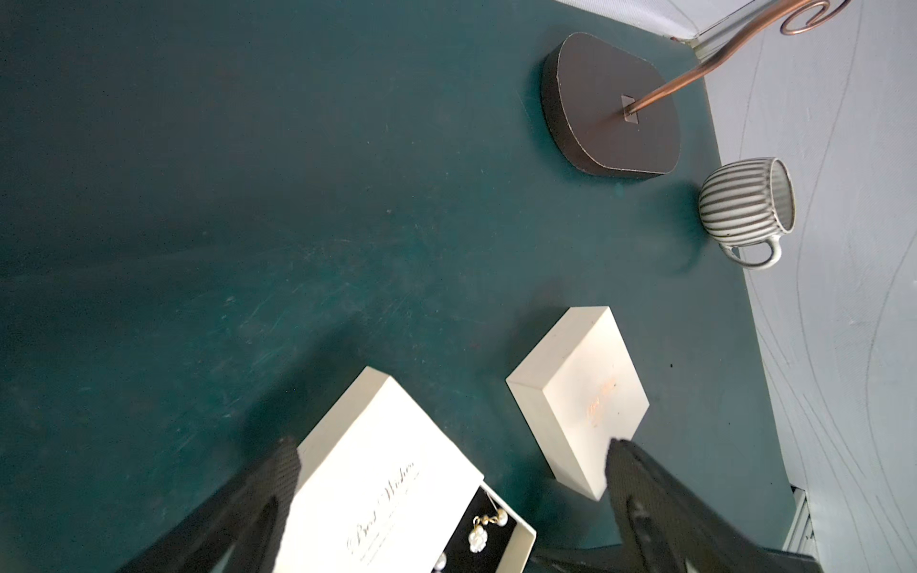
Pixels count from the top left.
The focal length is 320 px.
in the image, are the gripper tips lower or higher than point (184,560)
higher
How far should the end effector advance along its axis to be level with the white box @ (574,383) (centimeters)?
9.9
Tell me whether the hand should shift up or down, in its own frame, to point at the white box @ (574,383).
down
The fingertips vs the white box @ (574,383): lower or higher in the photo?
lower
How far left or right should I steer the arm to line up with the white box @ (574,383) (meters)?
right by 0.080
